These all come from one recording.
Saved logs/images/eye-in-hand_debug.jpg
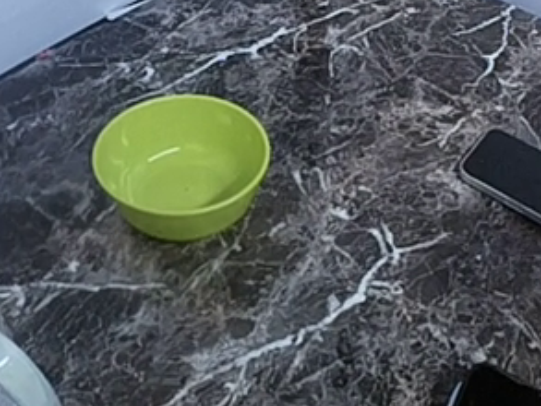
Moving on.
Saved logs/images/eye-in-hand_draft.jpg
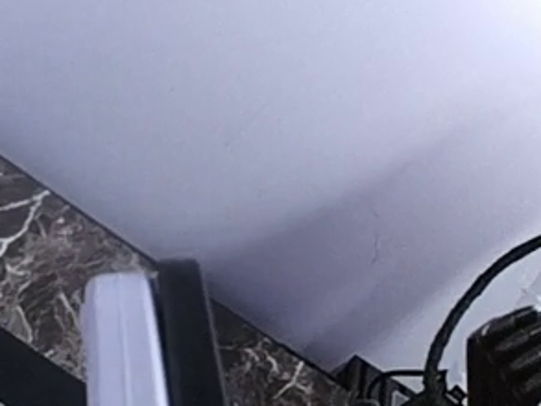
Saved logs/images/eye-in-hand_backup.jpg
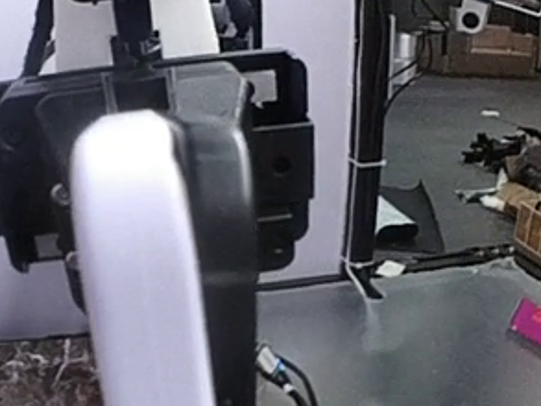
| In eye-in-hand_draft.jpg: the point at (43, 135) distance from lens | 752 mm |
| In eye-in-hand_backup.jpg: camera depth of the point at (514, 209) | 3367 mm |
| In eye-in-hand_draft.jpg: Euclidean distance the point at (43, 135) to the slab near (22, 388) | 404 mm |
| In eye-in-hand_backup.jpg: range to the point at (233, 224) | 68 mm |
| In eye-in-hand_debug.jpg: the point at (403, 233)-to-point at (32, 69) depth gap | 122 mm |
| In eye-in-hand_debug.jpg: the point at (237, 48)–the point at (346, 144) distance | 156 mm |
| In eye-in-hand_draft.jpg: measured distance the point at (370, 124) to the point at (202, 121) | 187 mm |
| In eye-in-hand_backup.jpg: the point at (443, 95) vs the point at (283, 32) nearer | the point at (283, 32) |
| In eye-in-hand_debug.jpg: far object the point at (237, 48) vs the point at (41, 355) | the point at (237, 48) |
